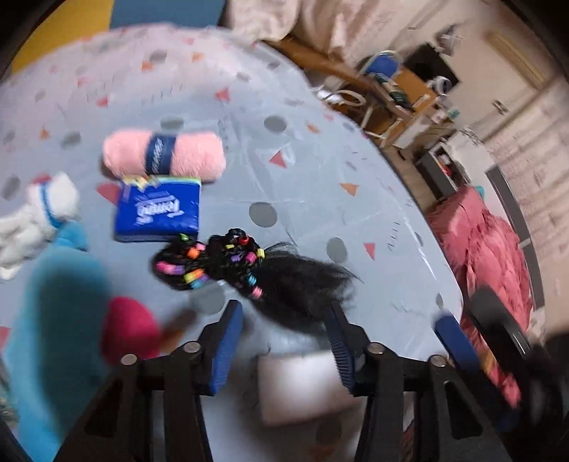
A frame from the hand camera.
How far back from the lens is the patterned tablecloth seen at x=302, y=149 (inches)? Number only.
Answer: 11.4
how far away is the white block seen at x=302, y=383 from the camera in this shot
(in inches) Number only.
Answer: 5.9
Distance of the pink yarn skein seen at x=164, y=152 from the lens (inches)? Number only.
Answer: 6.4
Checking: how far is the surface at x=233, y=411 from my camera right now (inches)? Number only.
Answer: 5.3
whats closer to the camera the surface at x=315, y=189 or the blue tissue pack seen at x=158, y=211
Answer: blue tissue pack seen at x=158, y=211
